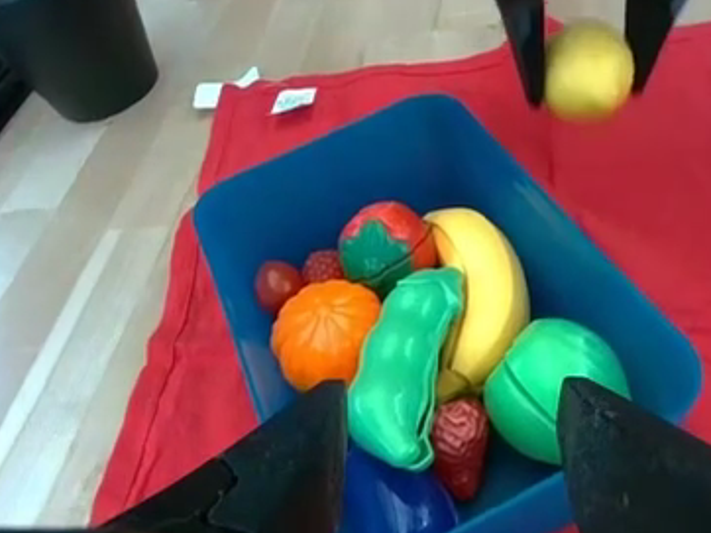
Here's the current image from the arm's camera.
Question: Which thirds line could the banana reach without crossing the centre of the frame: left or right?
Answer: right

Question: If the robot turned its wrist camera as little as possible so that the banana just slipped out of view, would it turn right or left?
Answer: left

